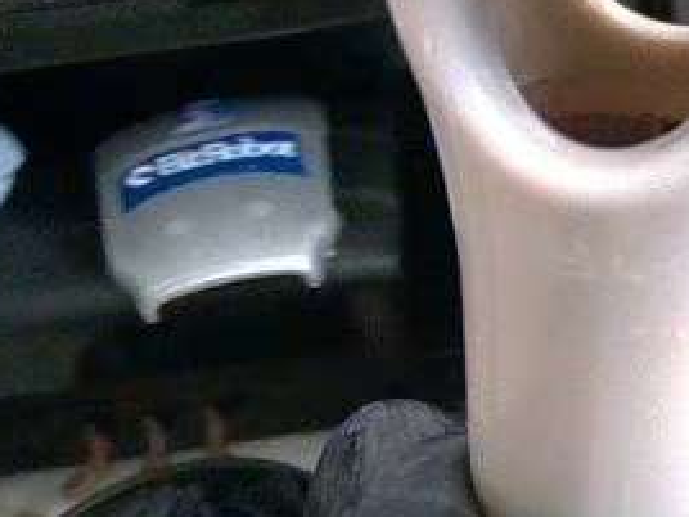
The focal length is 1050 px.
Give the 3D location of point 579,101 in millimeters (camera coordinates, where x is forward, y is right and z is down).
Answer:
(74, 17, -11)

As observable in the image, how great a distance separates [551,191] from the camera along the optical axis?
0.201 feet

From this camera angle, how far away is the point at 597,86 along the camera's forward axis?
7.3 cm

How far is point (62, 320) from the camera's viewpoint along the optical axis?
83.3 centimetres

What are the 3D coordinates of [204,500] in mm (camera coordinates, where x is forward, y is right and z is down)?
(878, -115, 200)

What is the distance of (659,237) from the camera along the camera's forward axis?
6.0 centimetres

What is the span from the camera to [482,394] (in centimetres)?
7.6

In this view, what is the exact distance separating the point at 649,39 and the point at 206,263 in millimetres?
726

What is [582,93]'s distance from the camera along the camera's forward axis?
7.4cm

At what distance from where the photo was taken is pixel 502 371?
0.072 metres

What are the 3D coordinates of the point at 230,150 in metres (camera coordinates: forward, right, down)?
(0.866, -0.087, -0.084)

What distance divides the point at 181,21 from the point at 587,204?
0.757 metres

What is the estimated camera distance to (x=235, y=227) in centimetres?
80.6

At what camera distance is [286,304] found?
0.807 meters
